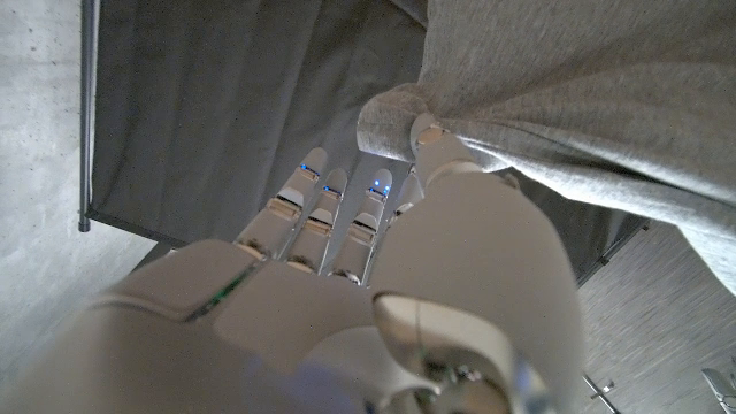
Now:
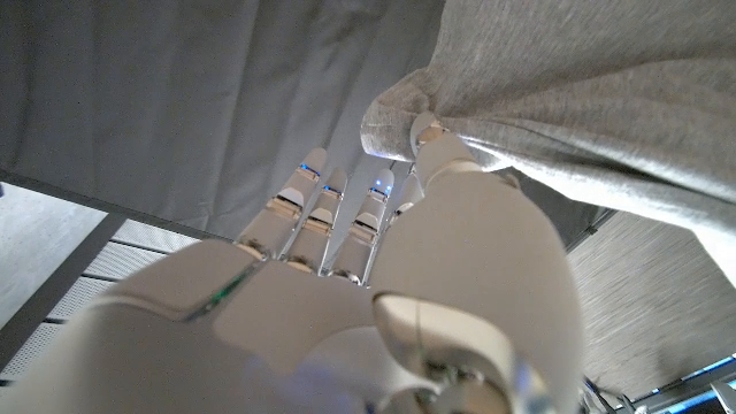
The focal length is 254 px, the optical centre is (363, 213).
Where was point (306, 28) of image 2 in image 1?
[332, 95]
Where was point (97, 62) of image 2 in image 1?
[175, 127]
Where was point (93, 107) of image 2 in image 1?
[167, 160]
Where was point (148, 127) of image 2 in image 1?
[206, 173]
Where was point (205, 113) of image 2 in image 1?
[250, 161]
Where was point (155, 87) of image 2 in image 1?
[215, 144]
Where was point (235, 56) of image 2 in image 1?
[277, 118]
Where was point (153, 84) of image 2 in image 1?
[213, 141]
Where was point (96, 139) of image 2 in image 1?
[165, 184]
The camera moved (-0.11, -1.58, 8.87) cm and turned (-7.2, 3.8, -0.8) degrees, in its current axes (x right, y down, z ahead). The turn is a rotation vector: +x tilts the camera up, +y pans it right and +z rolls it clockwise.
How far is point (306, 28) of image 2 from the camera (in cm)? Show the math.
Same point in image 1: (332, 95)
Lens distortion: small, but non-square pixels can throw off triangulation
Depth by eye ~ 48.0 cm
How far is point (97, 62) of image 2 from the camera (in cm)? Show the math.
Same point in image 1: (175, 127)
Lens distortion: small, but non-square pixels can throw off triangulation
Depth by eye ~ 47.4 cm
